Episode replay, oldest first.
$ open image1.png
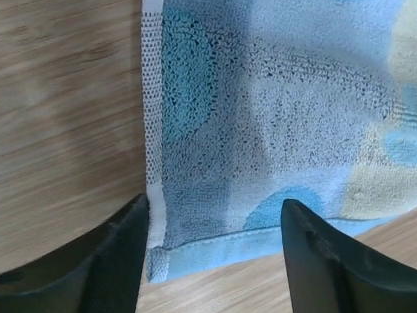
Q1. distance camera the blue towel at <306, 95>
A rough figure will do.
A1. 0.15 metres

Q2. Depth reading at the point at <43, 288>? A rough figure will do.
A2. 0.06 metres

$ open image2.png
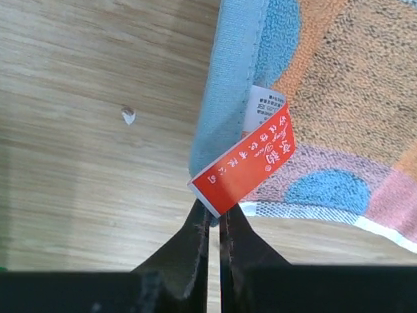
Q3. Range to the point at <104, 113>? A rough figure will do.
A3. 0.15 metres

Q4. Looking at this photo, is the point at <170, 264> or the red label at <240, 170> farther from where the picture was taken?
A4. the red label at <240, 170>

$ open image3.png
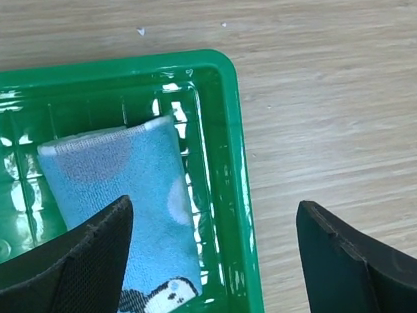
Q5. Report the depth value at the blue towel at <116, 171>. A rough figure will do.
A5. 0.25 metres

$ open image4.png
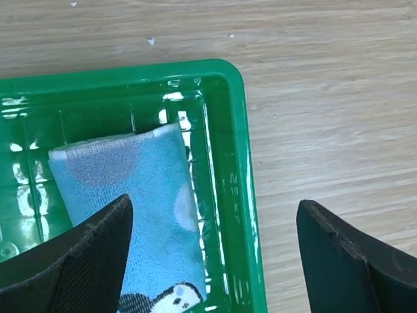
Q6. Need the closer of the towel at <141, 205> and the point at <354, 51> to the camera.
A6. the towel at <141, 205>

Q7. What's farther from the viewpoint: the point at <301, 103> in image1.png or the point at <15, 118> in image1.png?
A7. the point at <301, 103> in image1.png

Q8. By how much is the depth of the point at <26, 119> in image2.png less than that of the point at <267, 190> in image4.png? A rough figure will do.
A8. 0.19 metres

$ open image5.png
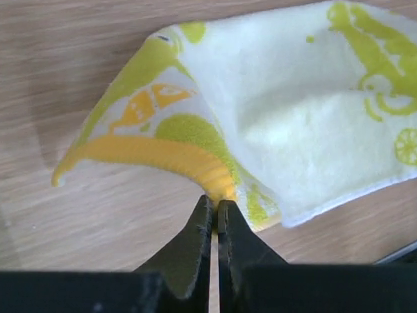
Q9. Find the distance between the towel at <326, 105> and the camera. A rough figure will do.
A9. 0.37 metres

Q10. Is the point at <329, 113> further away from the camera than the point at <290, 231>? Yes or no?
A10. no

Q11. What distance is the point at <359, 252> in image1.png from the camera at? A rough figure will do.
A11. 0.09 metres

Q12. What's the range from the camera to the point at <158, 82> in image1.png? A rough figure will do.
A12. 0.13 metres

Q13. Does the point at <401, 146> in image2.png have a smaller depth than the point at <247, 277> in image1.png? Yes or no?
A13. yes

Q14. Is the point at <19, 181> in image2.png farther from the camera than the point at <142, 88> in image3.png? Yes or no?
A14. no

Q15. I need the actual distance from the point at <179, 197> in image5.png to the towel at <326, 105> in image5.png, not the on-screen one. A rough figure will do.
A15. 0.17 metres

